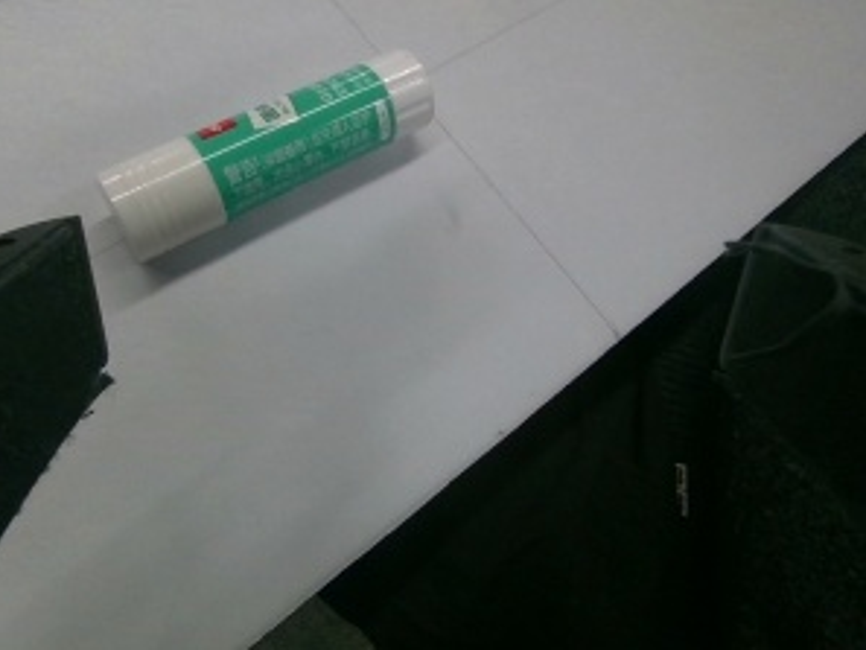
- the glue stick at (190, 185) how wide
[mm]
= 23
